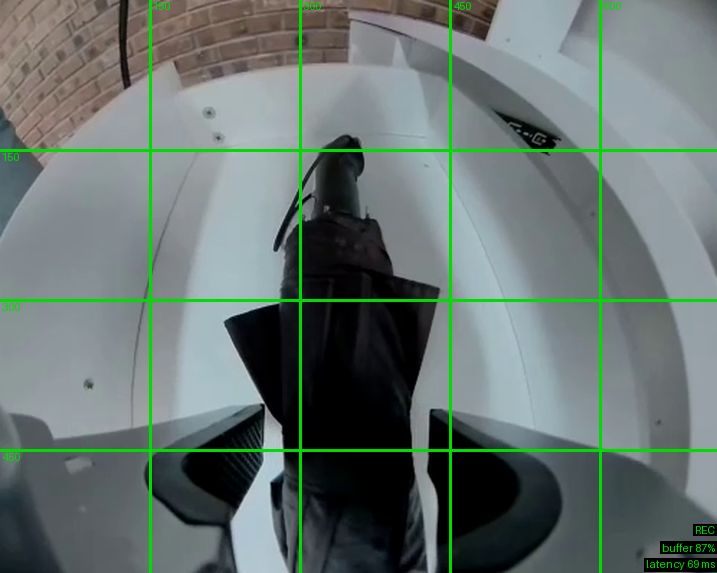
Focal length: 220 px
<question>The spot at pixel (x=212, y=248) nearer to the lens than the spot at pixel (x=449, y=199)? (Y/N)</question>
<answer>Y.</answer>
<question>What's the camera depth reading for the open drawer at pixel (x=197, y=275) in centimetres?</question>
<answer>14.5</answer>
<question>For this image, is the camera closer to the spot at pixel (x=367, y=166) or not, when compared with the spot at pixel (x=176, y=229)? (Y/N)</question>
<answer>N.</answer>
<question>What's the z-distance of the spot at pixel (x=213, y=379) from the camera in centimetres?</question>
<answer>11.6</answer>
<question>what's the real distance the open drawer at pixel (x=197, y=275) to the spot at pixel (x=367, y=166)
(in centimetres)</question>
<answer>19.0</answer>
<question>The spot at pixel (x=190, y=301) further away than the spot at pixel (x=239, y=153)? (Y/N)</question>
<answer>N.</answer>
